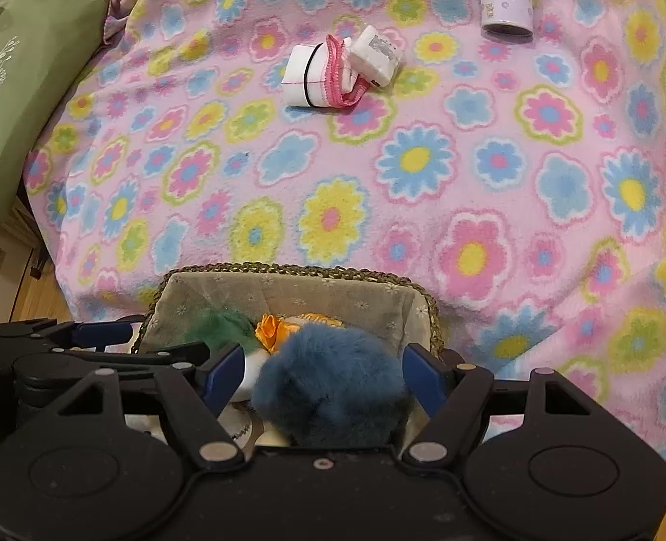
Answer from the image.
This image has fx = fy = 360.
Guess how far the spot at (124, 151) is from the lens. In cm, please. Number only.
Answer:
36.8
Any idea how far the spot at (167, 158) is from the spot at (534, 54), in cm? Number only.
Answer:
41.2
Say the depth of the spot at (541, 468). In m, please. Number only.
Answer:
0.047
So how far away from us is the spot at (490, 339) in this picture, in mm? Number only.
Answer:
205
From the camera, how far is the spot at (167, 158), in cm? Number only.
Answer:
33.7
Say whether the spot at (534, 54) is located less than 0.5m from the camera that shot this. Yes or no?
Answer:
yes
